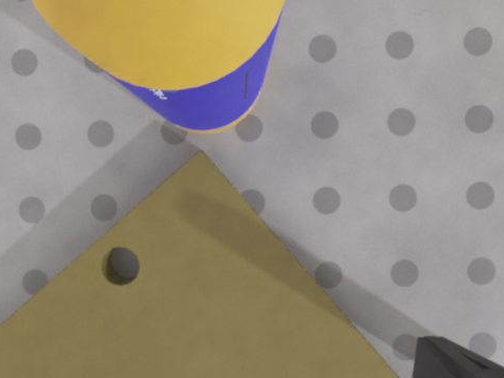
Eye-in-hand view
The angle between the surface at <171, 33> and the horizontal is 64°.
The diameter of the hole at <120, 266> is 0.019 metres.
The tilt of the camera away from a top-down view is 3°.
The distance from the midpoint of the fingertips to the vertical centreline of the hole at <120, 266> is 0.046 metres.
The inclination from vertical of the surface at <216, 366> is 90°.
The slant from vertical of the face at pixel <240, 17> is 26°.
